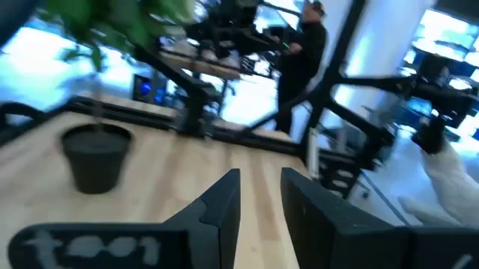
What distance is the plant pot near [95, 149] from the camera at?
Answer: about 42.3 cm
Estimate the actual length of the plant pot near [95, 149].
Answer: about 13.2 cm
